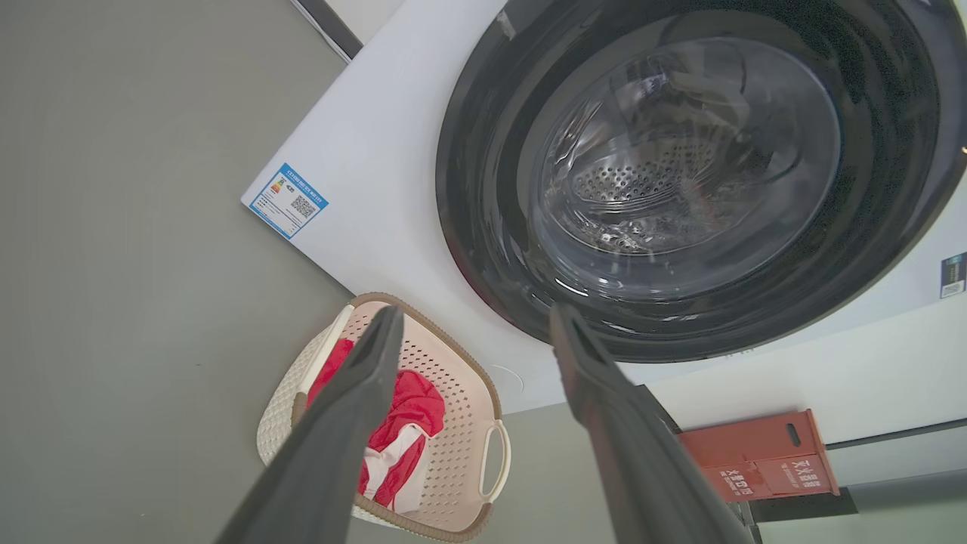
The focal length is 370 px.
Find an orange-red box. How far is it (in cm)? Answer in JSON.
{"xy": [755, 453], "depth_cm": 137.4}
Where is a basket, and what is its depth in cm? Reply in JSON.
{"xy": [456, 378], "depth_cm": 59.3}
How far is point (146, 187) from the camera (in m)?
0.45
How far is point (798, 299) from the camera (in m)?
0.43
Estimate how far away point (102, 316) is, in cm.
37.3
